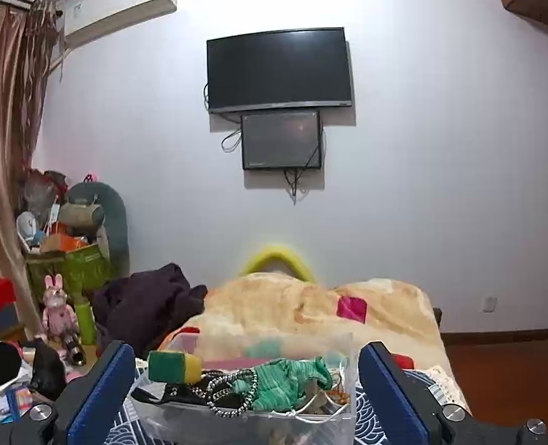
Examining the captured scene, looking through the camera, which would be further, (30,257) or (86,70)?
(86,70)

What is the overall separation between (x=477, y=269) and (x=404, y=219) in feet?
1.752

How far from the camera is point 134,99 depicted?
1733mm

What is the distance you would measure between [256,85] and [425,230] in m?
1.141

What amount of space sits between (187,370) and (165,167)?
5.331ft

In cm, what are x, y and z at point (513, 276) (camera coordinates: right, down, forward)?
(143.1, 26.1, 151.0)

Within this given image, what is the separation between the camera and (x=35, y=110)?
5.650 feet

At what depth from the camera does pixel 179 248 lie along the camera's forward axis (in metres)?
1.824

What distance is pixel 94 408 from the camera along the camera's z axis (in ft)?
0.234

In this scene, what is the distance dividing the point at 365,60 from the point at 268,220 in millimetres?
1015

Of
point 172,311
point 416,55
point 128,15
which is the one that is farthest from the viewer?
point 128,15

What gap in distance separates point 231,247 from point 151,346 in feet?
3.321

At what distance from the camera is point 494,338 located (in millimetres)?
1558

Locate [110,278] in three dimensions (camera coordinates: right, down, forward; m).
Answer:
(-0.958, 0.314, 1.702)

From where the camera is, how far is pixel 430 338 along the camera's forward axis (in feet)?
2.477

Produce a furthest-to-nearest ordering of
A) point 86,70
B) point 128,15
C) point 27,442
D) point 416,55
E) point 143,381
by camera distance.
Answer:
point 86,70 → point 128,15 → point 416,55 → point 143,381 → point 27,442

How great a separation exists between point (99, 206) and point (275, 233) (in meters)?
1.030

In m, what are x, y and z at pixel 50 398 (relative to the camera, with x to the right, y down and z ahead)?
(-0.548, 0.420, 0.568)

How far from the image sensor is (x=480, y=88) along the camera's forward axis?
4.599 ft

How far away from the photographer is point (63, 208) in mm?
1682

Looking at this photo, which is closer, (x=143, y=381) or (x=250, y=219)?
(x=143, y=381)

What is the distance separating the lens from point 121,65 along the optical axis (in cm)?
171.5
